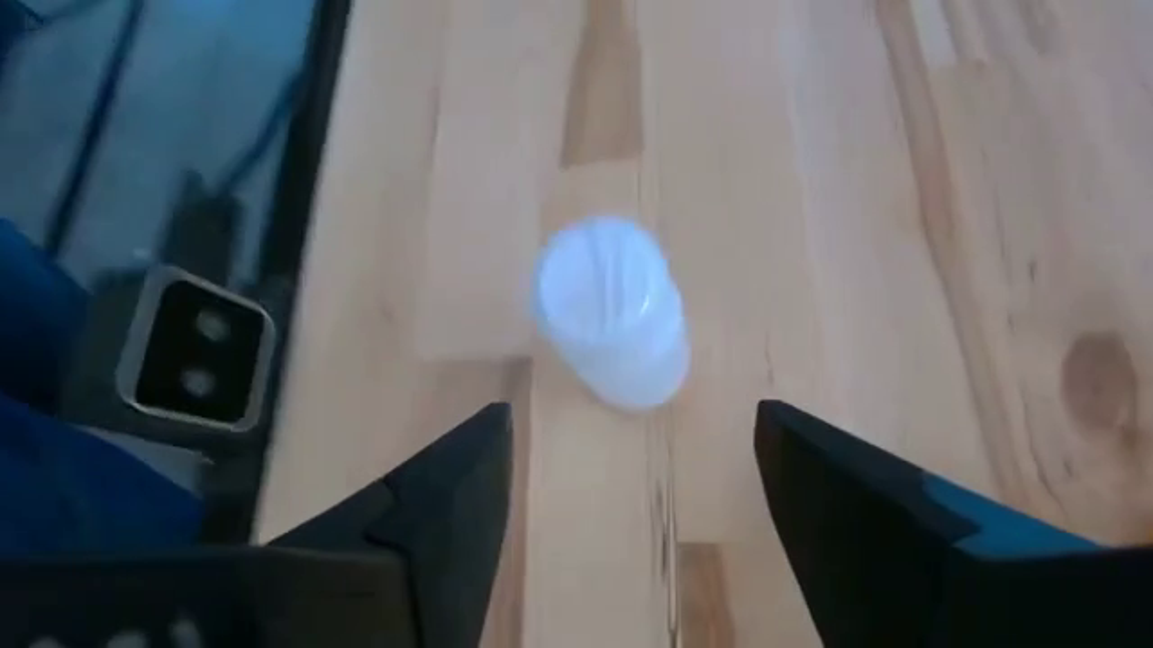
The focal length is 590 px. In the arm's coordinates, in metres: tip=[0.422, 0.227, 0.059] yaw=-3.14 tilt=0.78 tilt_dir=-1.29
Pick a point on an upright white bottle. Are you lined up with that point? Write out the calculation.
Upright white bottle: pixel (613, 333)
Going straight down, the gripper lands at: (684, 470)
Error right in the image ≈ -0.007 m
Error up in the image ≈ 0.020 m
Image right, in the arm's axes = (cos(yaw), sin(yaw)) = (cos(-3.14), sin(-3.14)) = (-1.000, -0.002)
Image up, in the arm's axes = (-sin(yaw), cos(yaw)) = (0.002, -1.000)
Move = error right * image right + error up * image up = -0.007 * (-1.000, -0.002) + 0.020 * (0.002, -1.000) = (0.007, -0.020) m
Goal = tip + move = (0.422, 0.227) + (0.007, -0.020) = (0.429, 0.207) m
Length of the move = sqrt(0.007^2 + (-0.020)^2) = 0.021 m
Lined up (within 0.02 m)? 0.021 >= 0.02, so no
